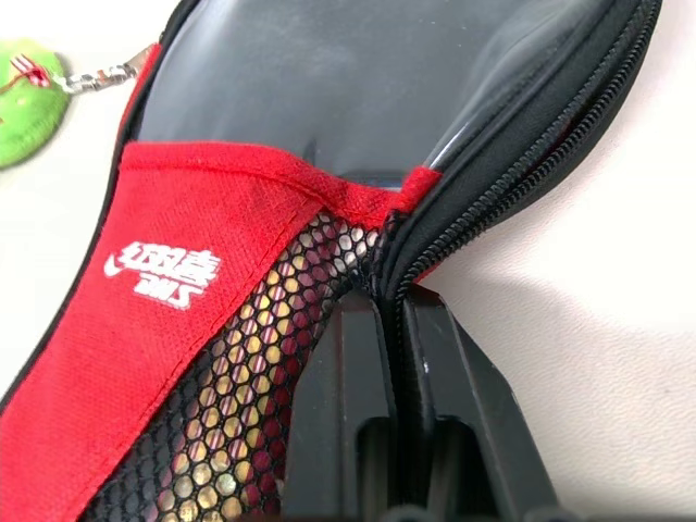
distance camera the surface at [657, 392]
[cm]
approximately 8.7 centimetres

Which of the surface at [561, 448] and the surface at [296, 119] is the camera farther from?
the surface at [296, 119]

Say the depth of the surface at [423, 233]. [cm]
approximately 8.4 centimetres

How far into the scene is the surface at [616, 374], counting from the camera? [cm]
approximately 9.0 centimetres

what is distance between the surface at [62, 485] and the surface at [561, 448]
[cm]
approximately 10.4 centimetres

